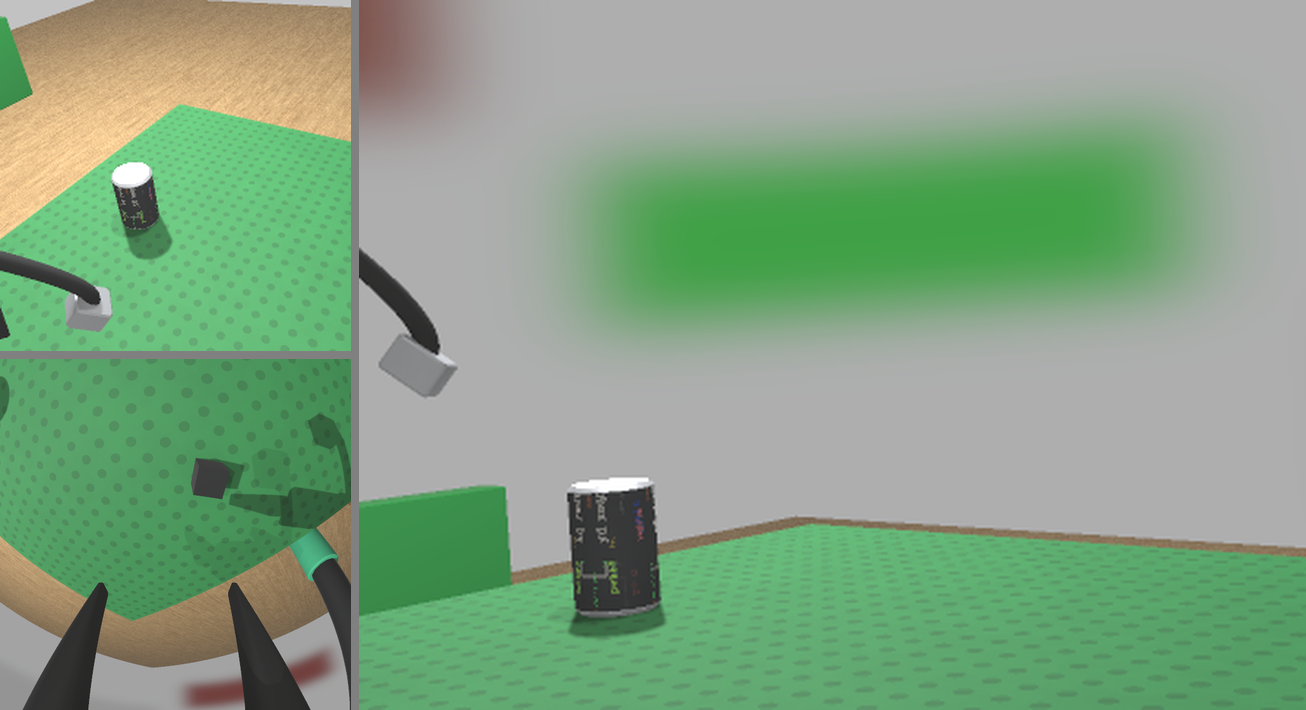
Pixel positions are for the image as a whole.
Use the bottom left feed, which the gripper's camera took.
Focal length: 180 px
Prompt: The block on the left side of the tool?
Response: No.

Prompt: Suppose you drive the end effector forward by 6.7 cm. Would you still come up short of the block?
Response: Yes.

